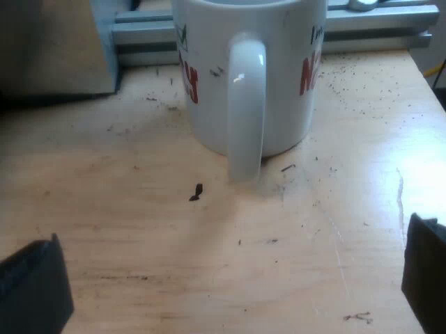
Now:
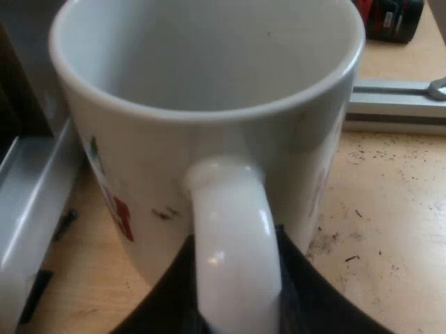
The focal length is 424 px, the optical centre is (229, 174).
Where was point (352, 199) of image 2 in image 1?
hidden
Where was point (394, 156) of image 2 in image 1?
[322, 74]
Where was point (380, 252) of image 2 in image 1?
[316, 158]
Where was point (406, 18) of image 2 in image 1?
out of view
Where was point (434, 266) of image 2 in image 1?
[372, 163]
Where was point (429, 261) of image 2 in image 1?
[367, 159]
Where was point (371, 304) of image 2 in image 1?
[312, 205]
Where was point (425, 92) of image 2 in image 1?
[346, 7]
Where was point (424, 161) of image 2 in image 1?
[353, 74]
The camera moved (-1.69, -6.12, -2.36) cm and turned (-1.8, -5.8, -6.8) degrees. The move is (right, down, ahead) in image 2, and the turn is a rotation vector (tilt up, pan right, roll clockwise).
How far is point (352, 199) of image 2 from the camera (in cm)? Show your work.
Match in image 1: hidden, so can't triangulate
Depth by eye ≈ 30.8 cm
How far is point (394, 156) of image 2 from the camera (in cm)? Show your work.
Match in image 1: (322, 74)
Lens distortion: small
Corrected for the turn = (322, 74) rotated by (1.8, 5.8, 6.8) degrees = (382, 71)
Disparity in y = 71 - 156 = -85 px
Pixels from centre = 71 - 174 = -103 px
Depth = (focal length × move down - pixels from centre × move ahead) / disparity = (424 × (-6.12) - (-103) × (-2.36)) / (-85) = (-2594.88 - 243.08) / (-85) = -2837.96 / (-85) = 33.4 cm
